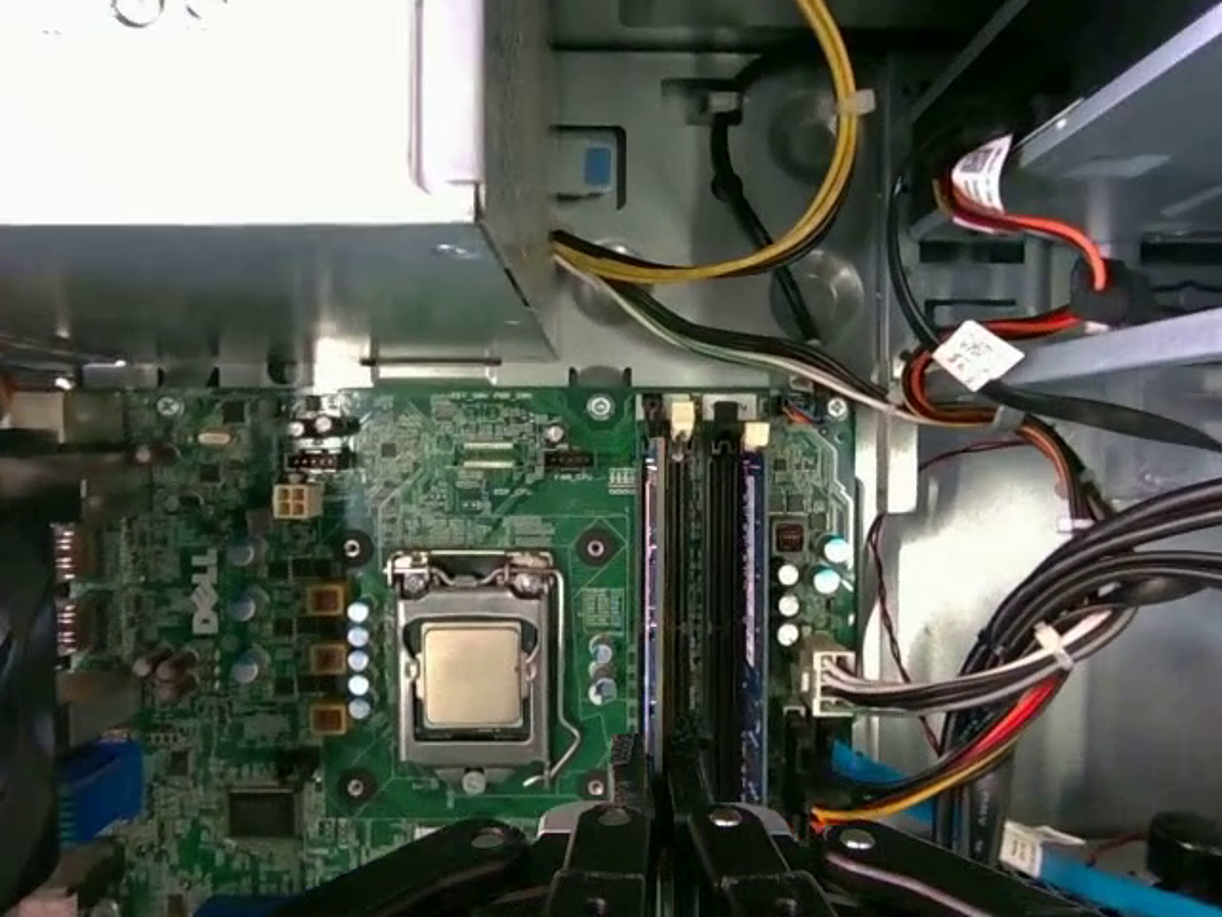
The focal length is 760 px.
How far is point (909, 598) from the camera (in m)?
0.25
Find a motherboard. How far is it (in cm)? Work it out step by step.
Position in the image: (392, 610)
Edge pixels: (71, 654), (850, 642)
Apparent size = √((850 - 71)² + (654 - 642)²) = 779 px
True size ≈ 23.8 cm
Depth = focal length · true size / apparent size = 760 · 23.8 / 779 = 23.2 cm
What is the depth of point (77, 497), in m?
0.20
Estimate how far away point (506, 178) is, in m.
0.12
